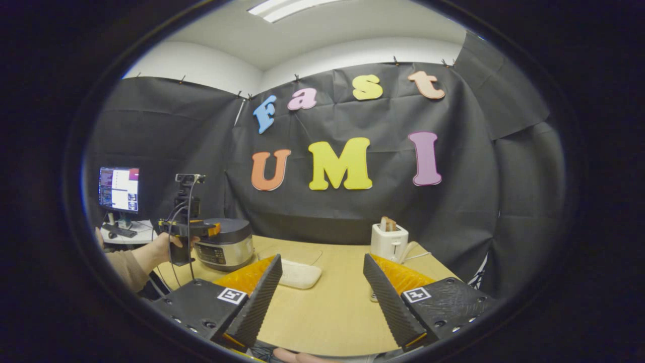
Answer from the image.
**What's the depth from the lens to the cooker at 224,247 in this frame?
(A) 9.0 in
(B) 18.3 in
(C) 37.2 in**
B

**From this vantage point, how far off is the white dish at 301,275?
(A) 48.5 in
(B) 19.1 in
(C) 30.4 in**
B

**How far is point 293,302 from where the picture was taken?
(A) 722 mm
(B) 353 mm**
B

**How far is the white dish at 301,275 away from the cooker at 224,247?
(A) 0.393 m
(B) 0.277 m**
B

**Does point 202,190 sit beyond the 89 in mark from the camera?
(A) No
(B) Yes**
A

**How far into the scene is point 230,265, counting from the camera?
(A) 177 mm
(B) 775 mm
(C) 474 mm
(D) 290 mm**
C

